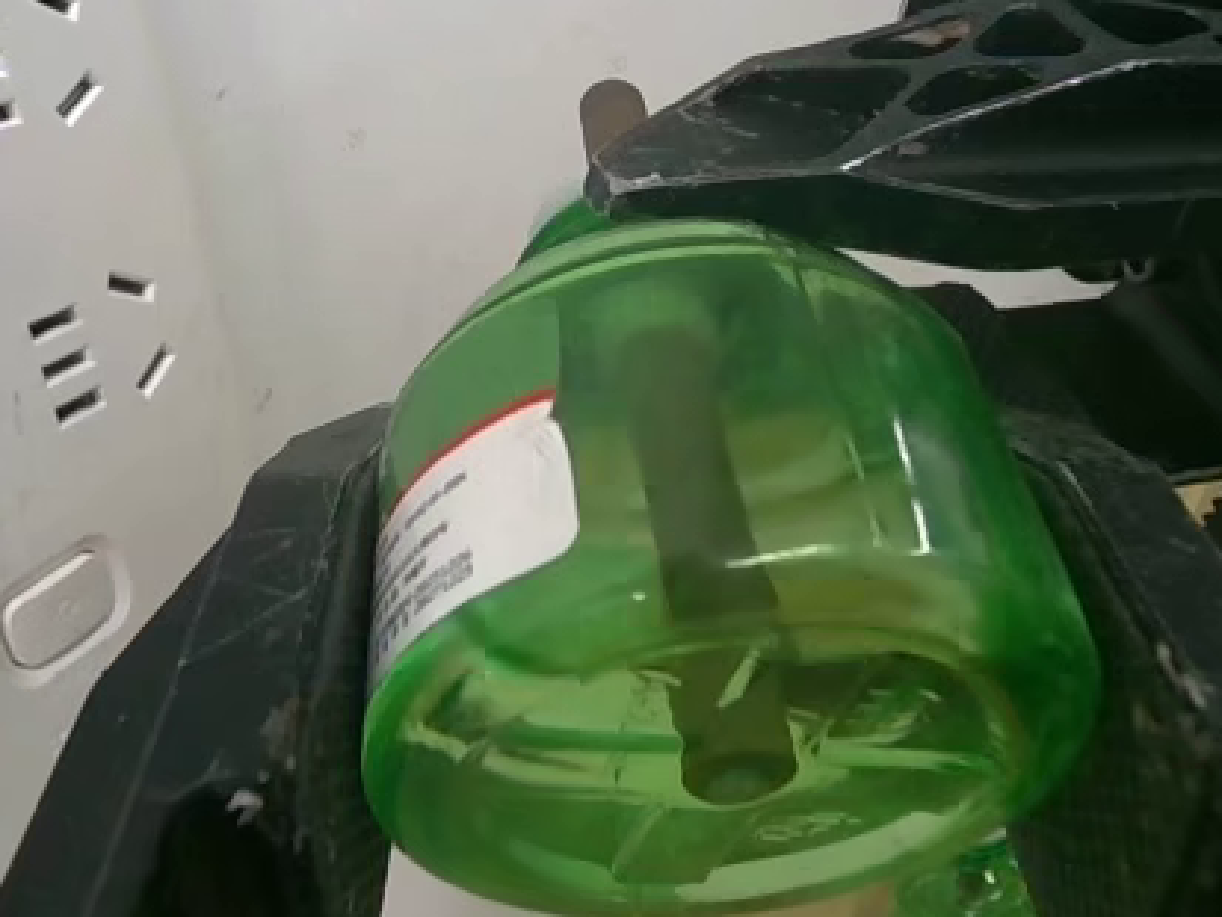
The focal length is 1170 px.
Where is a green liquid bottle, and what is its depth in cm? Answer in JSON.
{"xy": [729, 640], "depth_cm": 5.9}
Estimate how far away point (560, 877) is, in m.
0.07
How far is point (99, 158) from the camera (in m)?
0.19
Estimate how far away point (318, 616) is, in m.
0.06
